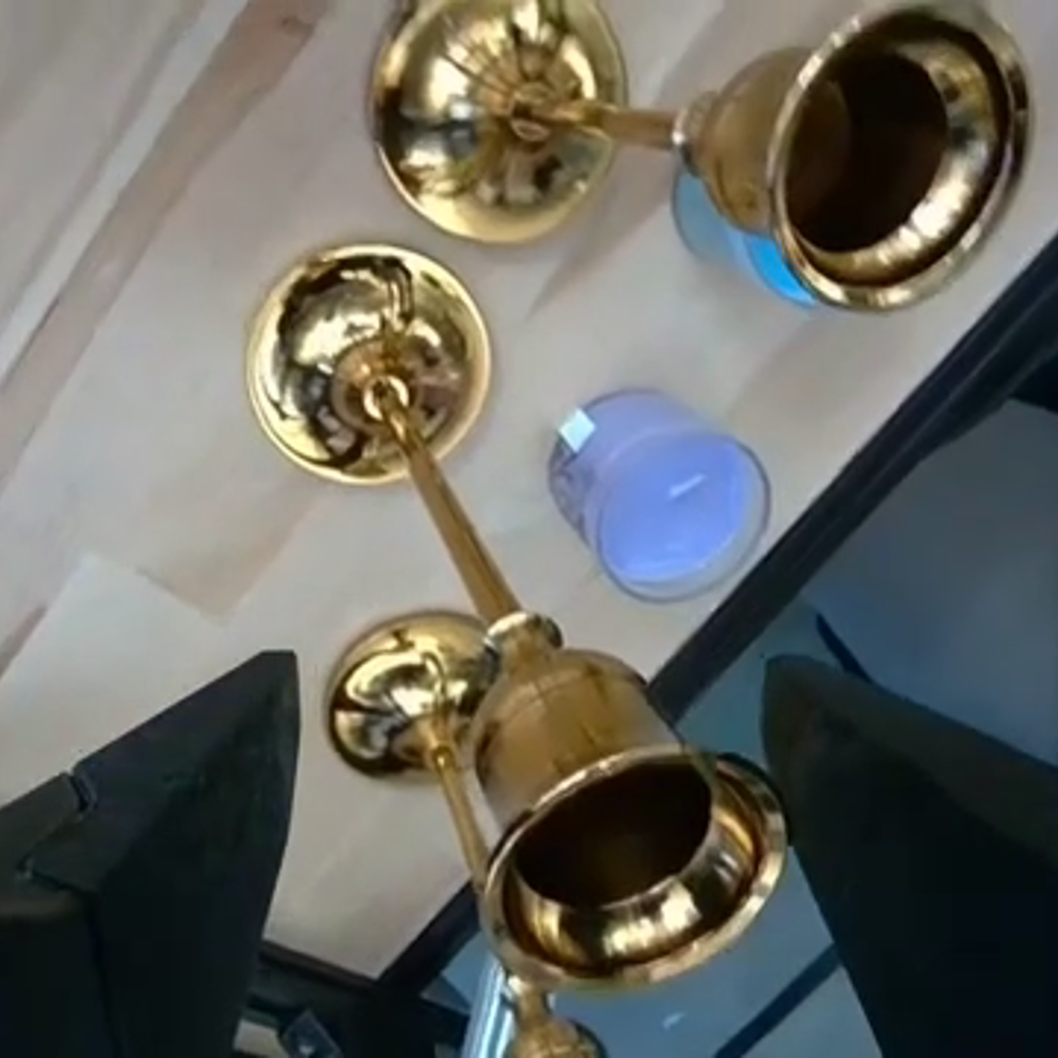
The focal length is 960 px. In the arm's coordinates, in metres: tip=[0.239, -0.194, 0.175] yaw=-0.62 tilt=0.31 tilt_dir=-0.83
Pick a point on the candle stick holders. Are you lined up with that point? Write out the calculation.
Candle stick holders: at (374, 371)
Going straight down, the gripper lands at: (529, 702)
Offset right in the picture ≈ 0.021 m (measured parallel to the ground, though from here the point appears left of the landing spot)
Offset up in the picture ≈ -0.001 m
Picture right, in the arm's axes = (cos(yaw), sin(yaw)) = (cos(-0.62), sin(-0.62)) = (0.814, -0.581)
Picture up, in the arm's axes = (-sin(yaw), cos(yaw)) = (0.581, 0.814)
Move = offset right · picture right + offset up · picture up = 0.021 · (0.814, -0.581) + (-0.001) · (0.581, 0.814) = (0.017, -0.013) m
New position = tip + move = (0.239, -0.194) + (0.017, -0.013) = (0.256, -0.207) m
Length of the move = √(0.017² + (-0.013)²) = 0.021 m
Lined up (within 0.02 m)? 0.021 ≥ 0.02, so no
